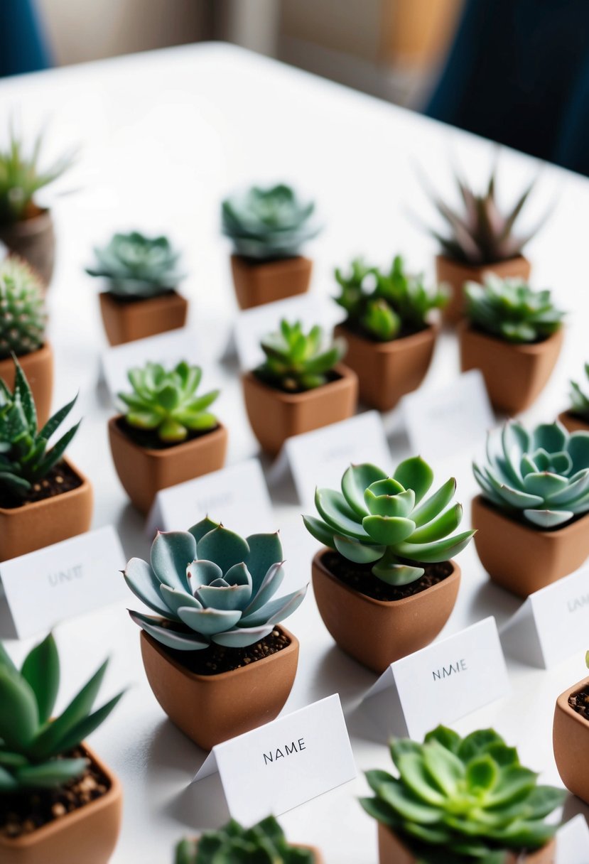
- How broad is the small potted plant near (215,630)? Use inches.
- 3 inches
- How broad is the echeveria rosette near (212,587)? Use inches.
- 3 inches
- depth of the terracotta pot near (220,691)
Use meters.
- 0.77 meters
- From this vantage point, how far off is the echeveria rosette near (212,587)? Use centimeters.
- 75 centimeters
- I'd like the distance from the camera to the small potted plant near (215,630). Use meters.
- 0.76 meters
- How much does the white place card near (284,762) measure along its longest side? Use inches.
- 3 inches
